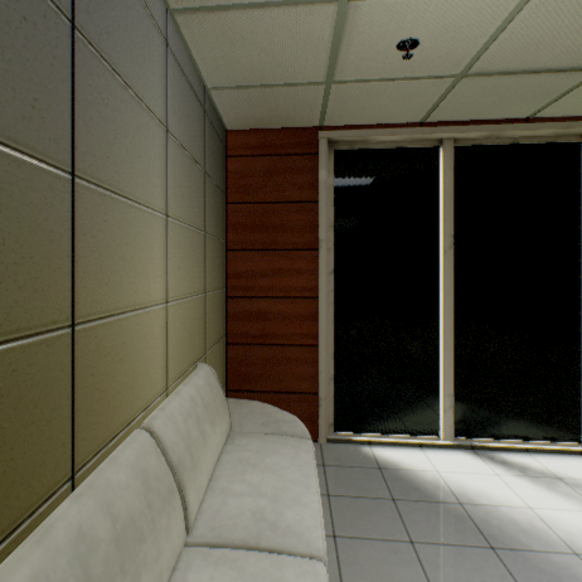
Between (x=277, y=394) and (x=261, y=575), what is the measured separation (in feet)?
8.96

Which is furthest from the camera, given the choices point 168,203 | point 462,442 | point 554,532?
point 462,442

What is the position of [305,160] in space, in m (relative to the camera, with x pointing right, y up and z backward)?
(0.13, 1.38, -4.20)

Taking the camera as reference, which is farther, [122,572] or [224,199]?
[224,199]

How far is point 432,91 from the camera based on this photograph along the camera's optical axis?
3.44m

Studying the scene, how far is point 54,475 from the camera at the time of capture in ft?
3.92

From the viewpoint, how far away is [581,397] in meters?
4.50

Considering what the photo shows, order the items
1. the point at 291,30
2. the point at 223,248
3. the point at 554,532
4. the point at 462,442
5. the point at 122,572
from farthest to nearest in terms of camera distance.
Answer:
the point at 462,442, the point at 223,248, the point at 554,532, the point at 291,30, the point at 122,572

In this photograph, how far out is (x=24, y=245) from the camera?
3.35 feet

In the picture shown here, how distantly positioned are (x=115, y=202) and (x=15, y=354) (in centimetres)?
78

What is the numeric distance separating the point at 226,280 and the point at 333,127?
76.7 inches

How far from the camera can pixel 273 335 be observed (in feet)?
14.1

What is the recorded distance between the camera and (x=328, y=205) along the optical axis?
14.4ft

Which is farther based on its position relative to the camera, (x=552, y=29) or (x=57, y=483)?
(x=552, y=29)

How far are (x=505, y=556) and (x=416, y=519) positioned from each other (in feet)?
1.81

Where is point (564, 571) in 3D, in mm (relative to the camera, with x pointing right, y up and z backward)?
(1606, -1657, -2686)

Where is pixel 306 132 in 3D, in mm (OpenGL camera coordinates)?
(147, 1667, -4187)

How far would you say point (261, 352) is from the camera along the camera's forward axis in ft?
14.1

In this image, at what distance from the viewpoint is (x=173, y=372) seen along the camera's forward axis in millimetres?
2411

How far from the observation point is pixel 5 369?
0.97m

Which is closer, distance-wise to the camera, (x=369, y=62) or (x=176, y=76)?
(x=176, y=76)

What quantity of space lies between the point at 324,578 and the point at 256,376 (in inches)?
107

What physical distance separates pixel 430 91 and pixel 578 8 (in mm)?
1128
